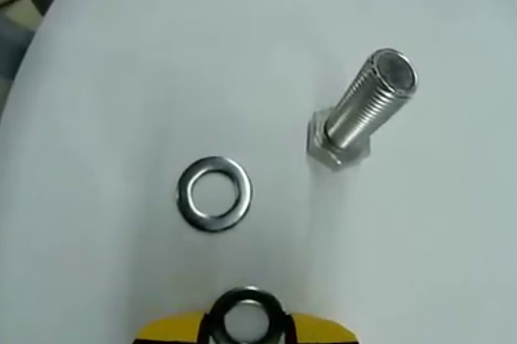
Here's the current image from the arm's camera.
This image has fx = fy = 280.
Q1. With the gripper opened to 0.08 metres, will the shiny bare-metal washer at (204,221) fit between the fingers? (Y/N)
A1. Y.

